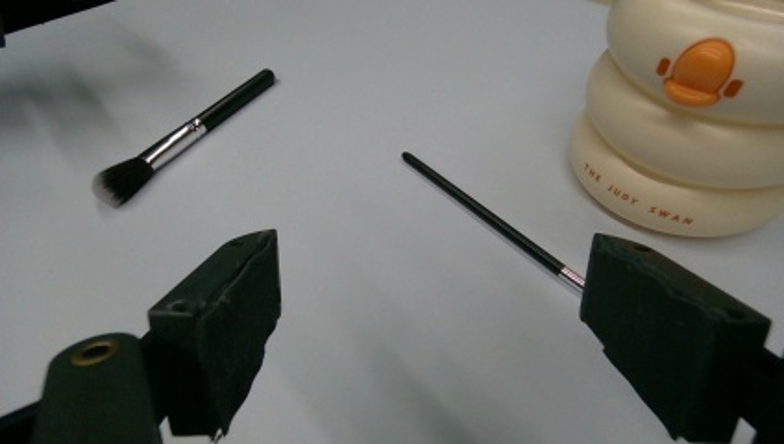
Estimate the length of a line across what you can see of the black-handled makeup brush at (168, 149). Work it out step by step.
Actual size ≈ 14.9 cm
Edges: (98, 197), (274, 79)
Apparent size = √((274 − 98)² + (197 − 79)²) = 212 px
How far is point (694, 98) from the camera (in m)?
0.14
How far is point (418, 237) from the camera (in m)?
0.21
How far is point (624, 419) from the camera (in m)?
0.15
